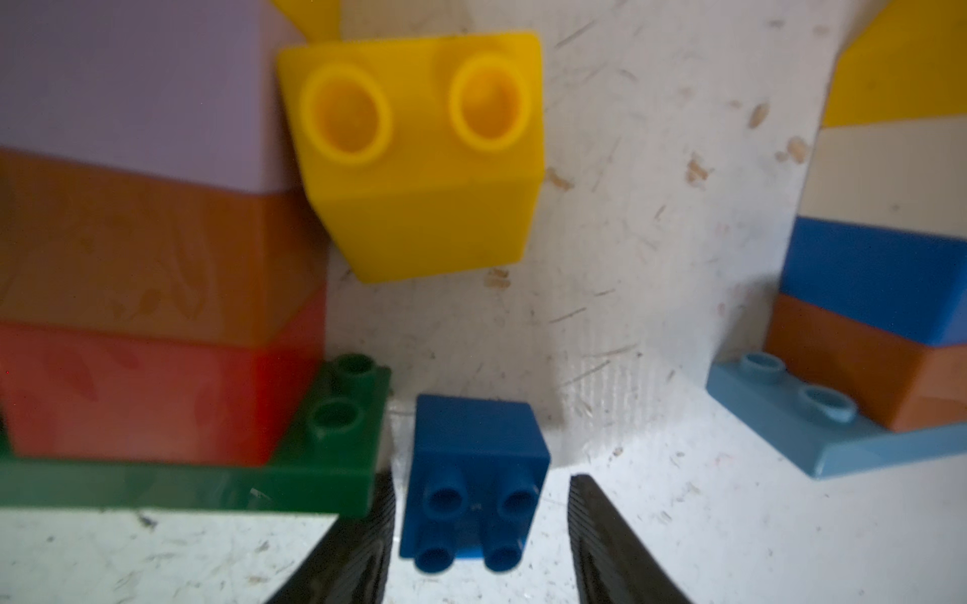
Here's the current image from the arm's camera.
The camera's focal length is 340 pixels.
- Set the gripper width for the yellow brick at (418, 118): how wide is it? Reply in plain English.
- 0.032 metres, roughly.
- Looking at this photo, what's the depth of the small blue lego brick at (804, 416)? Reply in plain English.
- Estimated at 0.077 metres.
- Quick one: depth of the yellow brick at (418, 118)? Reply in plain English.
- Depth: 0.042 metres.
